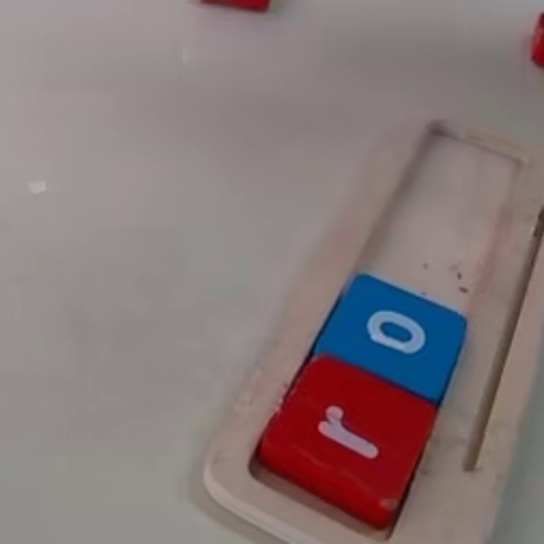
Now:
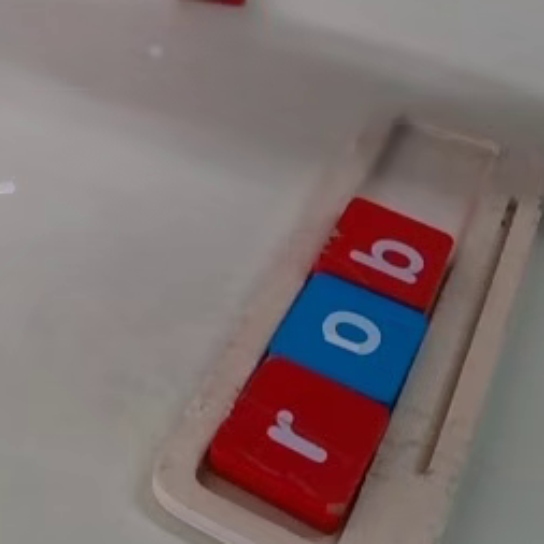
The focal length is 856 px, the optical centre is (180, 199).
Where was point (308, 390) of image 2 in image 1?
[356, 387]
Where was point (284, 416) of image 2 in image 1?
[334, 411]
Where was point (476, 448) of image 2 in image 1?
[520, 447]
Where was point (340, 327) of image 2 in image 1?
[385, 327]
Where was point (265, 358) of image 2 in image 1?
[312, 355]
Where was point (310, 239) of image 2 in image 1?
[349, 242]
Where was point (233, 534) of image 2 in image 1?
[288, 529]
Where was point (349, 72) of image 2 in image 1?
[374, 78]
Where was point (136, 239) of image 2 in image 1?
[175, 237]
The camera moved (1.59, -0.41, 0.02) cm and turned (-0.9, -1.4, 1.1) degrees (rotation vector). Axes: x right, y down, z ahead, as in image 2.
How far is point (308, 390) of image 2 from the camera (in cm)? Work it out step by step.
Match in image 1: (356, 387)
Lens distortion: small
With the camera's turn undone = (356, 387) rotated by (0.9, 1.4, -1.1) degrees = (381, 370)
Disparity in x = 381 − 308 = 73 px
Pixels from centre = 381 − 180 = 201 px
Depth = (focal length × move right − pixels from centre × move ahead) / disparity = (856 × 1.59 − 201 × 0.02) / 73 = (1361.04 − 4.02) / 73 = 1357.02 / 73 = 18.6 cm
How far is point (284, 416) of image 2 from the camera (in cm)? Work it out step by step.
Match in image 1: (334, 411)
Lens distortion: small
With the camera's turn undone = (334, 411) rotated by (0.9, 1.4, -1.1) degrees = (359, 395)
Disparity in x = 359 − 284 = 75 px
Pixels from centre = 359 − 180 = 179 px
Depth = (focal length × move right − pixels from centre × move ahead) / disparity = (856 × 1.59 − 179 × 0.02) / 75 = (1361.04 − 3.58) / 75 = 1357.46 / 75 = 18.1 cm
